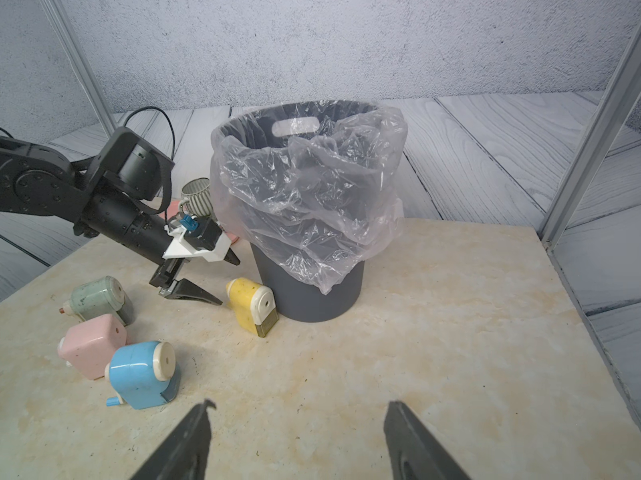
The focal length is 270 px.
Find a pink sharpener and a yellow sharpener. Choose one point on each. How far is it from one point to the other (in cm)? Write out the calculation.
Pink sharpener: pixel (91, 342), depth ≈ 38.2 cm
Yellow sharpener: pixel (251, 297), depth ≈ 40.5 cm
Gap across the image ≈ 23.0 cm
Depth gap = 40.5 - 38.2 = 2.3 cm
Distance = sqrt(gap across the image^2 + depth gap^2) = sqrt(23.0^2 + 2.3^2) = 23.1 cm
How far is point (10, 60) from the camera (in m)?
0.613
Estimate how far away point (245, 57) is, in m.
0.608
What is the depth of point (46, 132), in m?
0.689
